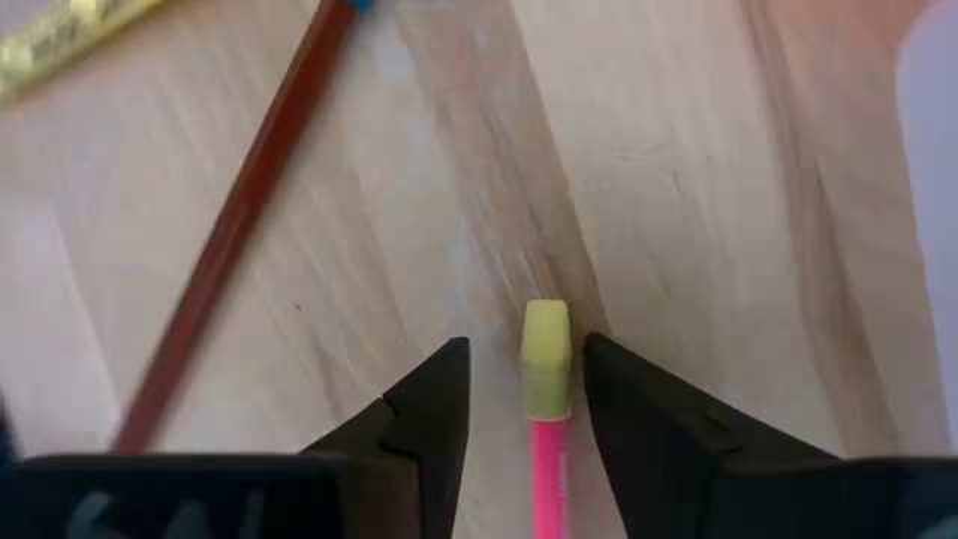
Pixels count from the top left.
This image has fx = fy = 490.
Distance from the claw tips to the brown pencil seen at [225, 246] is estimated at 3.5in.
